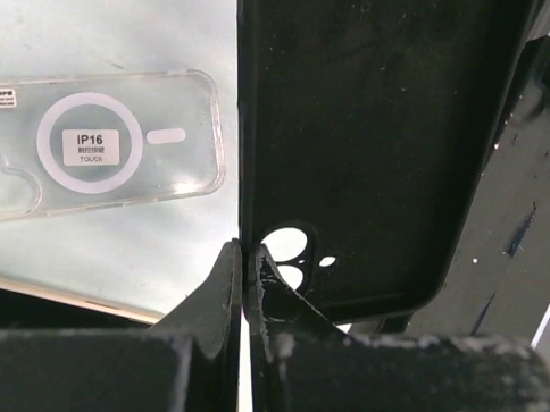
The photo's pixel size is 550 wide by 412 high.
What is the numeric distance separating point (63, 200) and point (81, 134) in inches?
1.55

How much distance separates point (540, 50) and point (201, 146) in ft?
0.91

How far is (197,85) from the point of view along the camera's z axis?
0.878 feet

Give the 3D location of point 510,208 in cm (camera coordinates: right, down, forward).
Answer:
(18.6, 0.2, 35.8)

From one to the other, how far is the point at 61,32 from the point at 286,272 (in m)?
0.19

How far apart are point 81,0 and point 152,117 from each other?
75mm

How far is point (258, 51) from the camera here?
4.62 inches

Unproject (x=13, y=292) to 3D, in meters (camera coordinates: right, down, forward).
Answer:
(-0.143, 0.047, 0.236)

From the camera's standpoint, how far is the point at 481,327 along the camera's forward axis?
1.180ft

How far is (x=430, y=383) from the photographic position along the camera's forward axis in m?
0.03

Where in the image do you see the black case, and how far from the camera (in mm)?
[376, 92], 131 mm

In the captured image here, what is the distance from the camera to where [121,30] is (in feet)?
0.82

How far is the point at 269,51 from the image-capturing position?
118 millimetres

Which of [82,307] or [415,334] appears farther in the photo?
[415,334]

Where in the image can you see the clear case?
(82, 143)

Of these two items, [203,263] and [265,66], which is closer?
[265,66]

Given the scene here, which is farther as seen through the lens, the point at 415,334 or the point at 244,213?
the point at 415,334

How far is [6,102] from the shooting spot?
233 millimetres

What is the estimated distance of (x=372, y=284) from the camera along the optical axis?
16.7 centimetres
